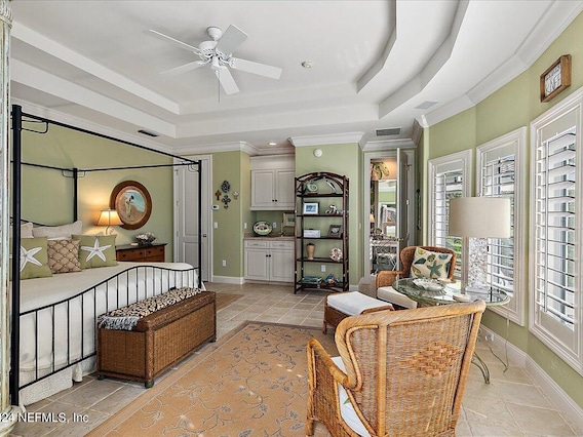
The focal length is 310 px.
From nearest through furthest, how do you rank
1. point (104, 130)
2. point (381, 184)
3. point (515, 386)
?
point (515, 386) < point (104, 130) < point (381, 184)

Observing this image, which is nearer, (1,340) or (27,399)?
(1,340)

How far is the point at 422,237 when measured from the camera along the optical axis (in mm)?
4356

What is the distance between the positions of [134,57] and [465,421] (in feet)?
14.5

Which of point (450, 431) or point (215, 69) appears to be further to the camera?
point (215, 69)

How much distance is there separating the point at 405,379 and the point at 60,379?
2474mm

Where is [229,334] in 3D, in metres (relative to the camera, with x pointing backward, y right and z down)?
(-3.44, -0.67, 1.27)

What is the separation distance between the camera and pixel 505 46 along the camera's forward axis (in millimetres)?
2415

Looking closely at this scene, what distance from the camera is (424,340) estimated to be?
1266 millimetres

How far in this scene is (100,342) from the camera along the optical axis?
98.7 inches

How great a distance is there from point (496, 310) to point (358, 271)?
2626 millimetres

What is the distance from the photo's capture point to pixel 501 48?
245 centimetres

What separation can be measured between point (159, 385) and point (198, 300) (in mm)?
778

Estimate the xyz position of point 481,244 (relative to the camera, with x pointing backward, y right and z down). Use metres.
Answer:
(-2.64, 1.64, 0.23)

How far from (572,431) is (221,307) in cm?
380

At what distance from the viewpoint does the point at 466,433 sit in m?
1.84

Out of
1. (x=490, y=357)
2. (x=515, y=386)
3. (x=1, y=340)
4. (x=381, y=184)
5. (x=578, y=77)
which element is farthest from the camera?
(x=381, y=184)

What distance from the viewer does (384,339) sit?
1.20 metres

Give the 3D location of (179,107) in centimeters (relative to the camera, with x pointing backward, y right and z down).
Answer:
(-497, -174, -173)

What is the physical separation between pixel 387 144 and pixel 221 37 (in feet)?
12.0

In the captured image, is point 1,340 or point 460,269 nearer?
point 1,340

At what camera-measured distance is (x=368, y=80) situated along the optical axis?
12.1ft

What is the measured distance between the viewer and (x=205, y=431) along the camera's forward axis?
190 centimetres
